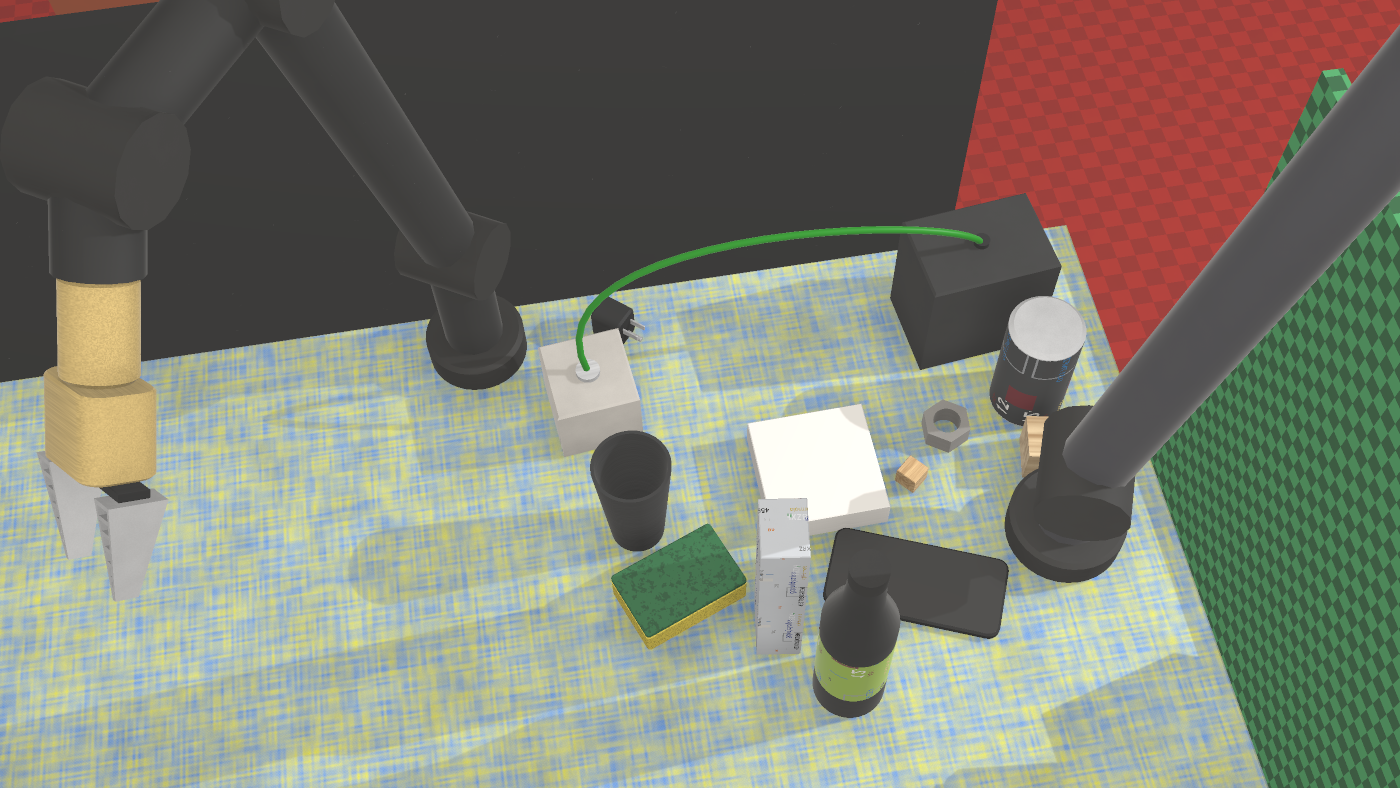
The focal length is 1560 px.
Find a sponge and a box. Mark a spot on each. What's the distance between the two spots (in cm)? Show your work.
Sponge: at (679, 586), depth ≈ 130.5 cm
Box: at (821, 466), depth ≈ 136.4 cm
Offset in the image plane ≈ 15.8 cm
Depth offset = 136.4 - 130.5 = 5.9 cm
Distance = √(offset in the image plane² + depth offset²) = √(15.8² + 5.9²) = 16.9 cm
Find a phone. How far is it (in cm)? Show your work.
Position in the image: (930, 582)
Edge pixels: (909, 621), (925, 544)
Apparent size = √((925 - 909)² + (621 - 544)²) = 79 px
Actual size ≈ 7.1 cm
Distance = focal length × actual size / apparent size = 1560 × 7.1 / 79 = 140.2 cm
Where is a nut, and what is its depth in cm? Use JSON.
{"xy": [950, 415], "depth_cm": 141.2}
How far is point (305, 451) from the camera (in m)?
1.415
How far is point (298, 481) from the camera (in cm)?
140.0
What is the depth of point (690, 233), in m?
1.945
